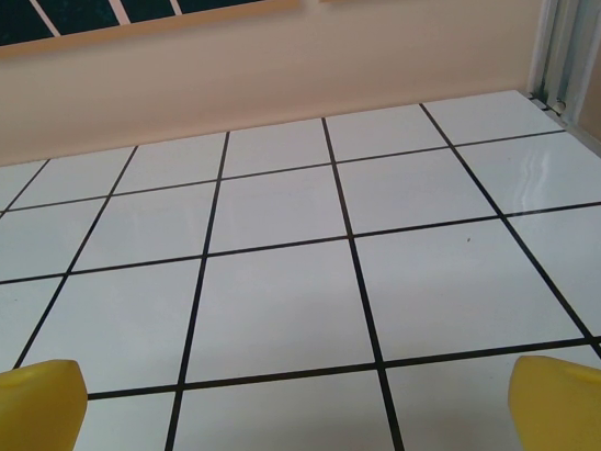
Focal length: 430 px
1. Distance from camera to the point at 140,56: does it exceed 20 centimetres? (Y/N)
Y
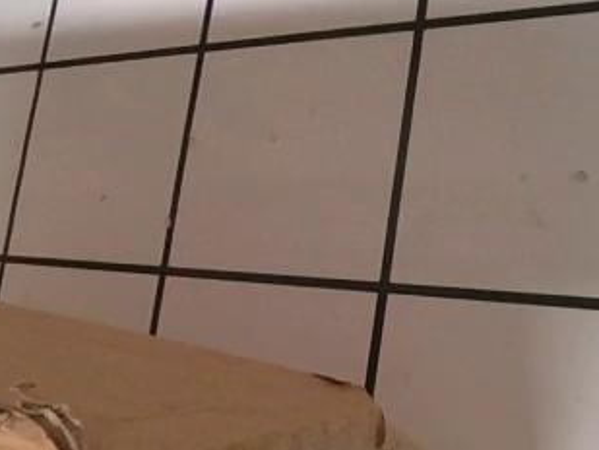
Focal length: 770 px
2. Distance from camera to the point at 477,379: does it exceed 10 centimetres? (Y/N)
Y
